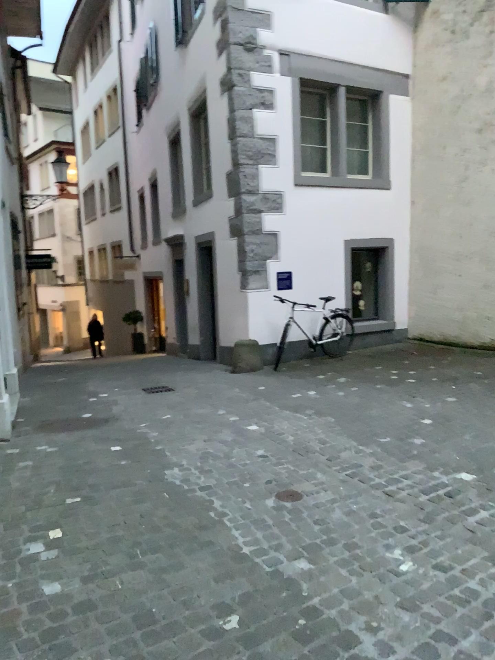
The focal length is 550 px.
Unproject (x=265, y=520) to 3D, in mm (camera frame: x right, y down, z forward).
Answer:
(106, 1095, 3041)

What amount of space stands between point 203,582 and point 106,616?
44cm

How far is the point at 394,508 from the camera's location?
124 inches

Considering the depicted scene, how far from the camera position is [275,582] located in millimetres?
2410

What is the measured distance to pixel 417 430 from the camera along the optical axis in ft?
14.9

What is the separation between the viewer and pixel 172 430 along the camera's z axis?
4.99m

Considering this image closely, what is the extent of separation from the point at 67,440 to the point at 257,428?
167 cm

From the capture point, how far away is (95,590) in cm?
238

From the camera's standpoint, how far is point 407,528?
289 centimetres

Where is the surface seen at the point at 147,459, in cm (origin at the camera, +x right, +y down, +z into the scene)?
(-76, 104, 418)

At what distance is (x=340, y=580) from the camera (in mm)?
2424

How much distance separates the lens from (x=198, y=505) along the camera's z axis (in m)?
3.27

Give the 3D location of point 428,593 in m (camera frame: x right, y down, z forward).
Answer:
(0.76, 1.14, 2.32)

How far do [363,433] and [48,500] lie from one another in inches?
99.1

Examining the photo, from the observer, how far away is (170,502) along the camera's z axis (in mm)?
3318
